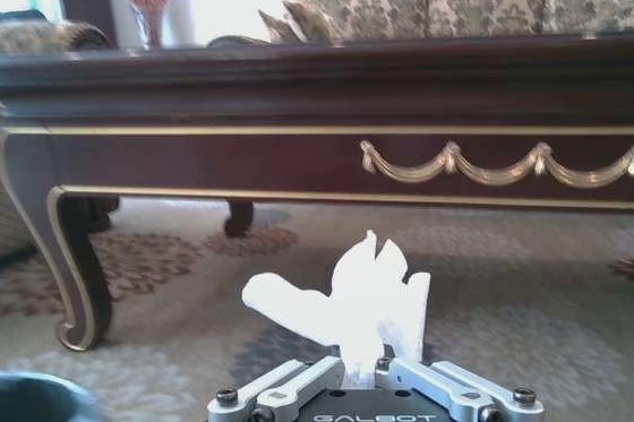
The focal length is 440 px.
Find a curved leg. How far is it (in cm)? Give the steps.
Pixel: (52, 215)
Edge pixels: (20, 135), (97, 340)
Apparent size = sqrt((97 - 20)^2 + (340 - 135)^2) = 219 px
True size ≈ 37.8 cm
Depth = focal length * true size / apparent size = 440 * 37.8 / 219 = 75.9 cm
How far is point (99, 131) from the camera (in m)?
0.661
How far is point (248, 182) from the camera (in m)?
0.645
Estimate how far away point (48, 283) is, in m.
1.128
